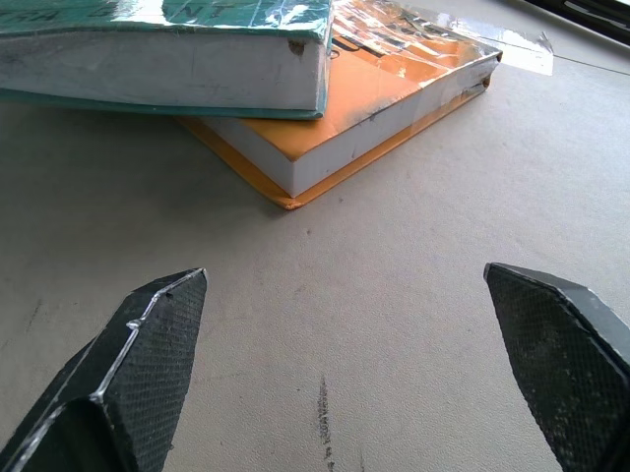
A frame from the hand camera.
Find the distance between the surface at x=490, y=55 and the camera. I need it in centimetres. Number only.
23.4

Tell me the distance from the viewpoint to the surface at x=489, y=183. I need it in centimetres. Number only.
19.4

what depth is the surface at x=416, y=353 at
I need it in centimetres. Number only.
13.5

Quick one: depth of the surface at x=350, y=422? I need it in centimetres. Number only.
12.0

Compared with the surface at x=368, y=149, is the surface at x=324, y=130 closer to the camera? Write 1 for yes and 0 for no.
1

Work out how far the surface at x=358, y=127 is from the camera's viewpoint. I need it in centimetres. Number only.
17.6

